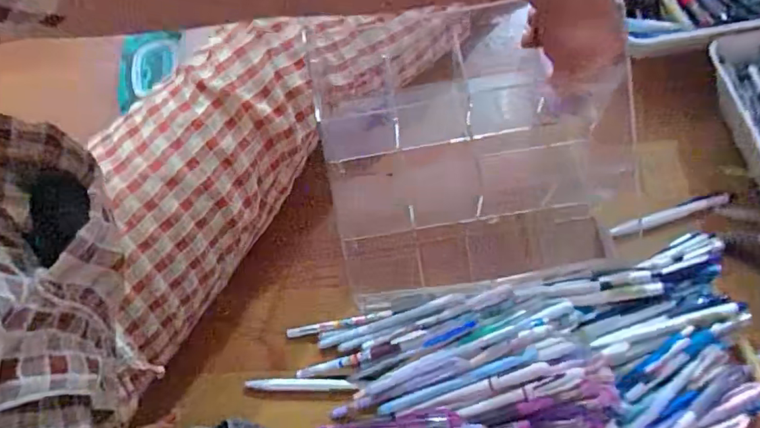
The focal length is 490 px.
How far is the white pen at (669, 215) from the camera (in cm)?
50.4
